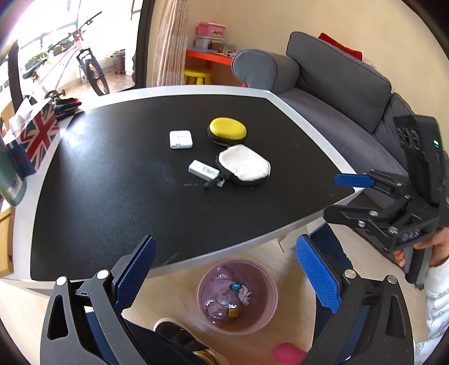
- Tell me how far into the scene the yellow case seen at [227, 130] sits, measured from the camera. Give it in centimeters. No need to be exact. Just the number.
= 30
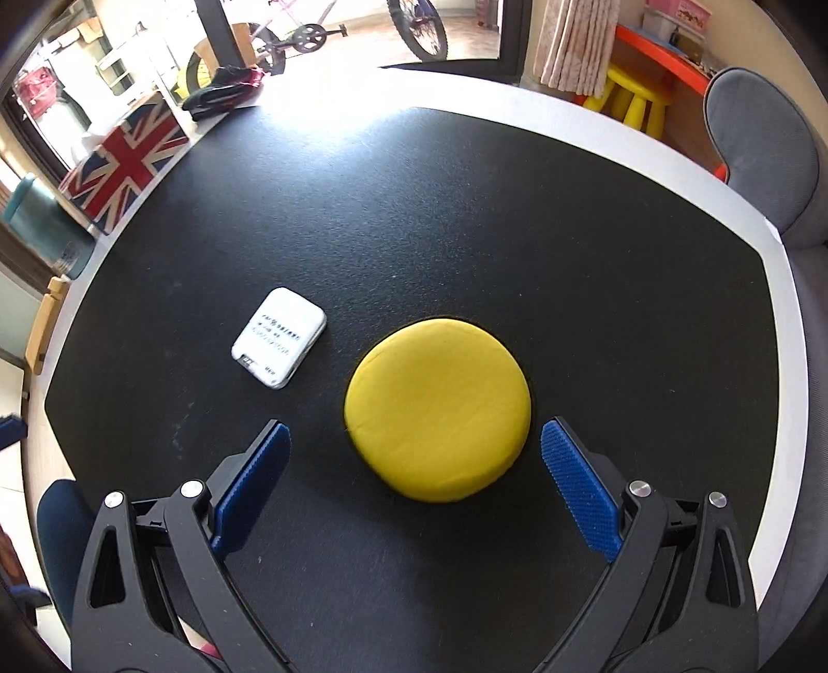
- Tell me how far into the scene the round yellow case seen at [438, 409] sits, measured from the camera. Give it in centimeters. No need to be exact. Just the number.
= 11
